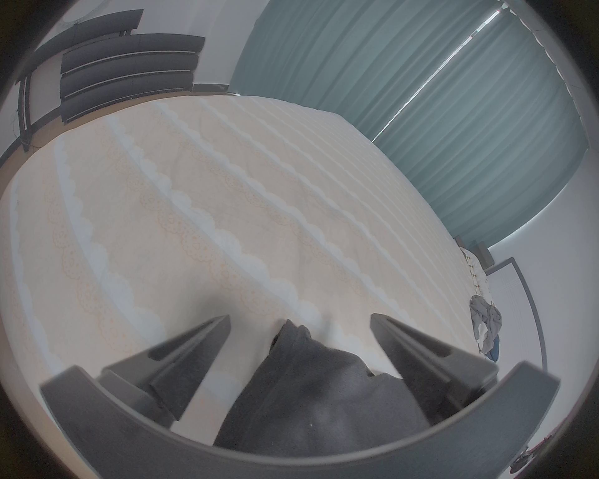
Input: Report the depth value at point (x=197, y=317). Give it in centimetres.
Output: 8.5 centimetres
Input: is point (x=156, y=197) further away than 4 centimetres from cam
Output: yes
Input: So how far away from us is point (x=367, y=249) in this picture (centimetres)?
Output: 21.7 centimetres
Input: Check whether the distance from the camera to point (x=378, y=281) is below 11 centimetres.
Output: no
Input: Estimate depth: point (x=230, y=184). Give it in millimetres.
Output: 154 millimetres
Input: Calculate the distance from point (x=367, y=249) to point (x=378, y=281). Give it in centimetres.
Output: 4.7 centimetres
